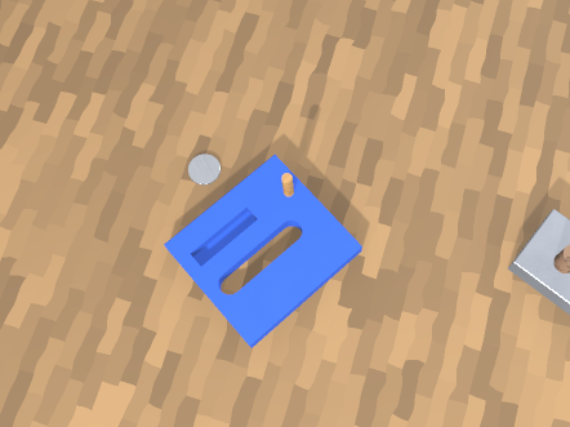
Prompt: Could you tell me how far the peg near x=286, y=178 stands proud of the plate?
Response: approximately 0.025 m

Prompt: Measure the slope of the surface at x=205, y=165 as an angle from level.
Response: approximately 0°

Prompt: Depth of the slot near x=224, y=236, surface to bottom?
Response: approximately 0.008 m

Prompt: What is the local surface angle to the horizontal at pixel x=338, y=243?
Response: approximately 0°

